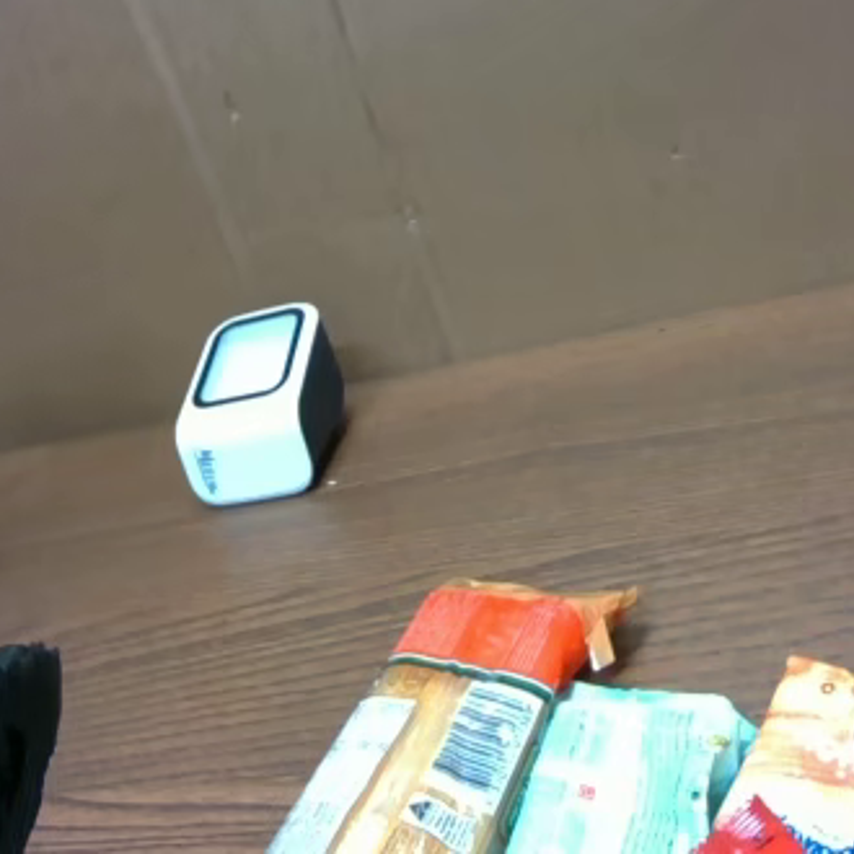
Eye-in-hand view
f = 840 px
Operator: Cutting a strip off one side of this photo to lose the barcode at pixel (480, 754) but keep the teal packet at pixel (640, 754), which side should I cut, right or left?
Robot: Left.
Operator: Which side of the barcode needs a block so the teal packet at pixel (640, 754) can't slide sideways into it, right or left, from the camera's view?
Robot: Right.
